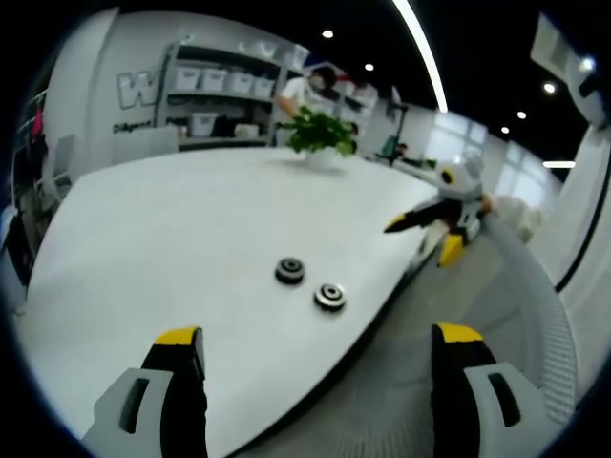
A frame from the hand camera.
Query: Edge to edge, how wide is the small metal wheel at pixel (291, 269)?
1: 68 mm
2: 115 mm
3: 24 mm
4: 40 mm
Result: 4: 40 mm
Query: Of the plant at pixel (319, 131) and the small metal wheel at pixel (291, 269), which one is farther from the camera?
1: the small metal wheel
2: the plant
Result: 2: the plant
